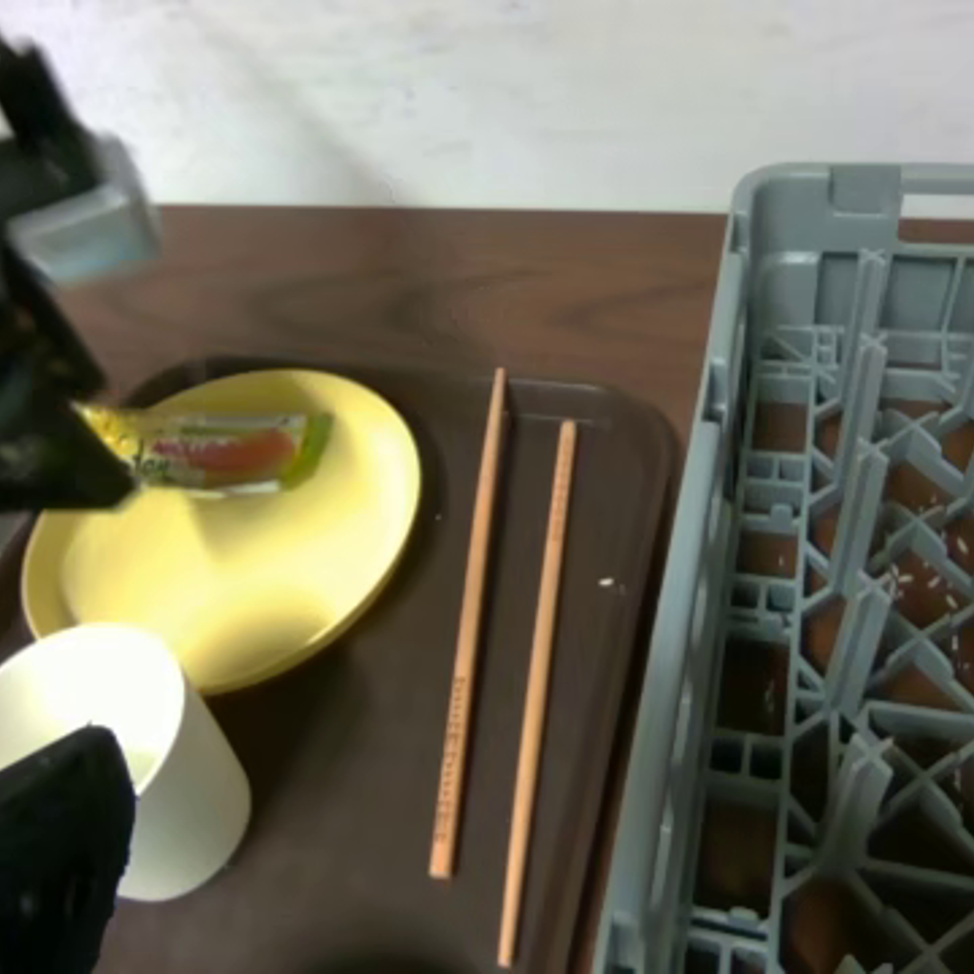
Which of the cup located at column 98, row 675 and the yellow plate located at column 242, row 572 has the smaller distance to the fingertips?
[A] the yellow plate
[B] the cup
[B]
